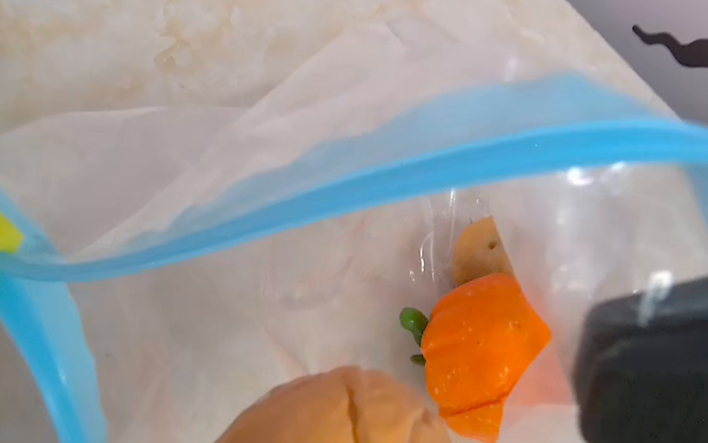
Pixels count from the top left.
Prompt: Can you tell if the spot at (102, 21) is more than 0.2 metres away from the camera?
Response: Yes.

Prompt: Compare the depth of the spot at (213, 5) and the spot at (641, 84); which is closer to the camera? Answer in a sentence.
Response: Weighing the spot at (213, 5) against the spot at (641, 84) for camera distance, the nearer is the spot at (213, 5).

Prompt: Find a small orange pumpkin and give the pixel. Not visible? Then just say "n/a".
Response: (479, 345)

